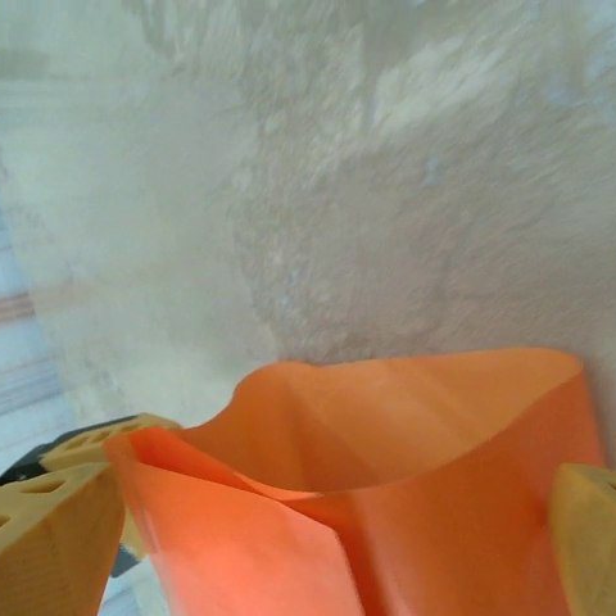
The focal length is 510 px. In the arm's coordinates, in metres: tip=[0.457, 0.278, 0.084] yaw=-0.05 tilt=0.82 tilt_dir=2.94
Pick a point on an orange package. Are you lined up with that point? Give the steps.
Orange package: pixel (376, 513)
Spot straight below the gripper: (335, 487)
Error right in the picture ~ 0.010 m
Error up in the picture ~ 0.000 m
Picture right, in the arm's axes = (cos(yaw), sin(yaw)) = (cos(-0.05), sin(-0.05)) = (0.999, -0.050)
Picture up, in the arm's axes = (-sin(yaw), cos(yaw)) = (0.050, 0.999)
Move = error right * picture right + error up * picture up = 0.010 * (0.999, -0.050) + 0.000 * (0.050, 0.999) = (0.010, -0.001) m
Target = tip + move = (0.457, 0.278) + (0.010, -0.001) = (0.467, 0.277) m
Length of the move = sqrt(0.010**2 + (-0.001)**2) = 0.010 m
Lined up (within 0.02 m)? 0.010 < 0.02, so yes
